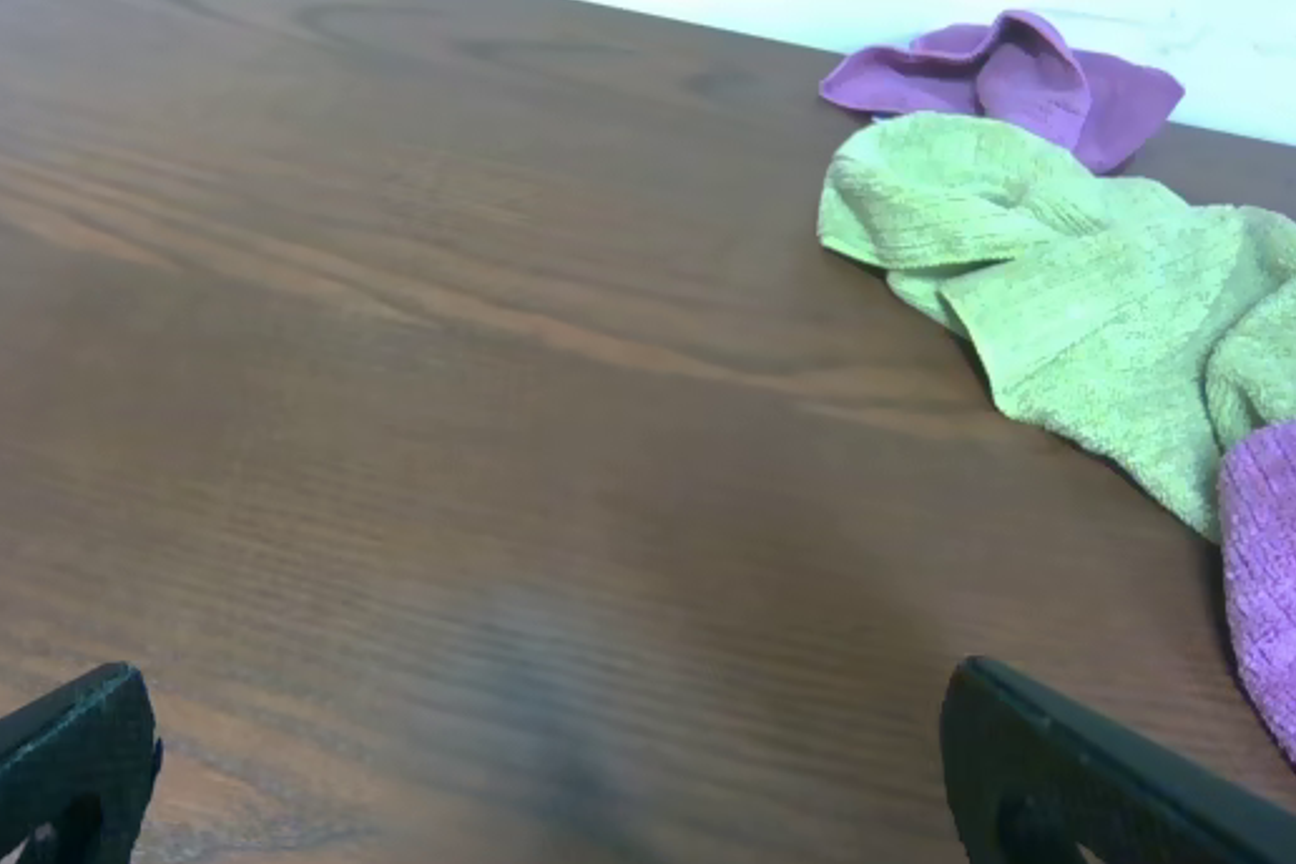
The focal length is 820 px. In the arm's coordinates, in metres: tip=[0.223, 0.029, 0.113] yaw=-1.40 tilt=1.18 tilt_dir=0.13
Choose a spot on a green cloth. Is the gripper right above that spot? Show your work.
Green cloth: at (1149, 307)
Where the gripper would land: below the image
Error right in the image ~ 0.245 m
Error up in the image ~ 0.211 m
Image right, in the arm's axes = (cos(yaw), sin(yaw)) = (cos(-1.40), sin(-1.40)) = (0.170, -0.985)
Image up, in the arm's axes = (-sin(yaw), cos(yaw)) = (0.985, 0.170)
Move = error right * image right + error up * image up = 0.245 * (0.170, -0.985) + 0.211 * (0.985, 0.170) = (0.249, -0.205) m
Goal = tip + move = (0.223, 0.029) + (0.249, -0.205) = (0.472, -0.176) m
Length of the move = sqrt(0.249**2 + (-0.205)**2) = 0.323 m
Lined up (within 0.02 m)? 0.323 >= 0.02, so no
